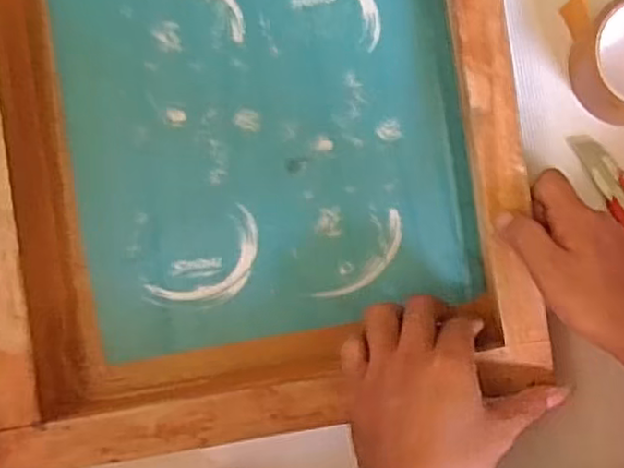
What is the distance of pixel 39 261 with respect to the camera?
493 mm

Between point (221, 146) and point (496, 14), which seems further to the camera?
point (221, 146)

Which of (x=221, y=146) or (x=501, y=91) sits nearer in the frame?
(x=501, y=91)

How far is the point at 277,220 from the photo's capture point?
1.651 ft

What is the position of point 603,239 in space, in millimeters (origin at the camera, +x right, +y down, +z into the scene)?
(193, 4, 414)

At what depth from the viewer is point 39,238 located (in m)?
0.496

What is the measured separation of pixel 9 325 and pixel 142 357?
0.086m

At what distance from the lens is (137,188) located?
0.507 meters

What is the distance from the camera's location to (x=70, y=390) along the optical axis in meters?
0.507

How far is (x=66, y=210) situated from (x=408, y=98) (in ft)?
0.849

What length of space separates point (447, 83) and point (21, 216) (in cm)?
30.4

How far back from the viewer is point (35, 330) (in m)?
0.480

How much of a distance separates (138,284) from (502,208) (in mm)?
264

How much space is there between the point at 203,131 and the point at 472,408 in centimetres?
27.1

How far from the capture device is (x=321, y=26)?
49.6 centimetres

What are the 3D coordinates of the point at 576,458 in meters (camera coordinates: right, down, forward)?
(0.202, 0.170, 0.484)

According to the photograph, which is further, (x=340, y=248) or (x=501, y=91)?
(x=340, y=248)

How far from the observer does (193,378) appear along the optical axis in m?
0.501

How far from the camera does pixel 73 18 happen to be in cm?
50.6

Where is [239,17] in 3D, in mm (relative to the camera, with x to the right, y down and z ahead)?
(-48, -159, 504)

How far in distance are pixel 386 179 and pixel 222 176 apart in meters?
0.118
